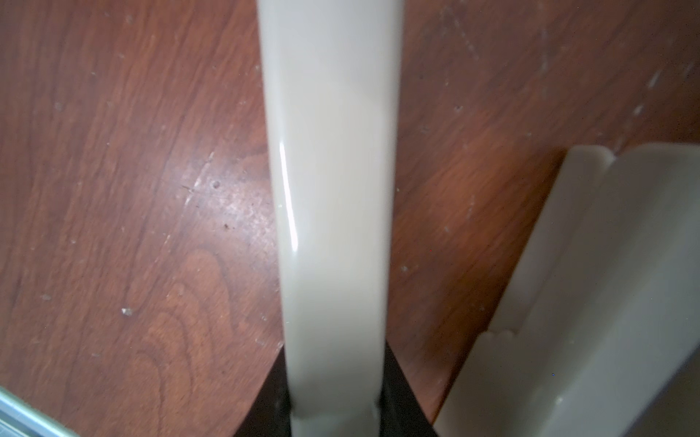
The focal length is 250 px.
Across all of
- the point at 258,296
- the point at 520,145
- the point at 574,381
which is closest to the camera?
the point at 574,381

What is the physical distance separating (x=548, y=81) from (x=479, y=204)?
1.62 inches

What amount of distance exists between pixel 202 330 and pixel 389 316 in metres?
0.083

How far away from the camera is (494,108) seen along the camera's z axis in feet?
0.268

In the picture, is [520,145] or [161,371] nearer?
[520,145]

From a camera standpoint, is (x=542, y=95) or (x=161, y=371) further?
(x=161, y=371)

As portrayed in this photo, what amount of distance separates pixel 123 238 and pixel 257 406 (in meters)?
0.086

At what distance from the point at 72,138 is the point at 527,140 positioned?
16.7 cm

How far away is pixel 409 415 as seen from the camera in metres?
0.063

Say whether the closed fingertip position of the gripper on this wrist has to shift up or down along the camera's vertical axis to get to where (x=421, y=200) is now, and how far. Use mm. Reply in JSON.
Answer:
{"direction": "up", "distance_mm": 56}

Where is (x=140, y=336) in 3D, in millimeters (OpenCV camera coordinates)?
(-94, 52, 114)

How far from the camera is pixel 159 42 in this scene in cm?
8.3

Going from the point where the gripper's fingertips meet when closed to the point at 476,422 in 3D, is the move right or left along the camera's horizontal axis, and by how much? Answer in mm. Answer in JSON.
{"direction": "right", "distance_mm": 46}

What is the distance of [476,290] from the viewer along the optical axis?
97 mm

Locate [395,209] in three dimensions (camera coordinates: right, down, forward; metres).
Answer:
(0.020, -0.003, 0.092)

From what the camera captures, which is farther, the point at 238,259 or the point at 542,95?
the point at 238,259

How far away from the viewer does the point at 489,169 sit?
0.283 ft

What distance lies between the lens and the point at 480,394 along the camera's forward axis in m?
0.087

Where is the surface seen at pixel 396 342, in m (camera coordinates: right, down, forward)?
(0.023, 0.050, 0.105)

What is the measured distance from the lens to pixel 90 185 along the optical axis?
9.8cm

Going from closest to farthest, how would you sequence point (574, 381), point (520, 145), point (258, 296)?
point (574, 381) < point (520, 145) < point (258, 296)

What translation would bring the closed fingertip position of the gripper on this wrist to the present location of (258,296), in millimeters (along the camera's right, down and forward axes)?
(-36, -19, 9)

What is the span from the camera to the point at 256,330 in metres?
0.109

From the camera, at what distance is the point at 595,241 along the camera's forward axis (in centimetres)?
6.3

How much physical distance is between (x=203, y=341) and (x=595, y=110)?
0.172 m

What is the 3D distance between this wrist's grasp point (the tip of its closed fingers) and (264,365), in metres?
0.043
